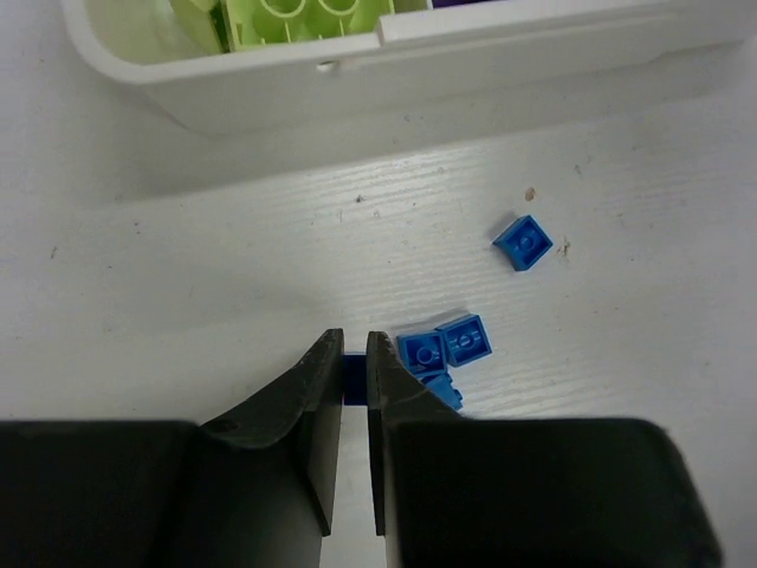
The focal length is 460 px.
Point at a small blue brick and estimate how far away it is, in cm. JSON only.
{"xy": [421, 352], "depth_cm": 17.5}
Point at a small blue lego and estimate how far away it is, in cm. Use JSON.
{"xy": [524, 241], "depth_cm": 18.1}
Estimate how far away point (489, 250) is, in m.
0.186
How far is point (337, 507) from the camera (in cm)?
17.5
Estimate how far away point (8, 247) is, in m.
0.158
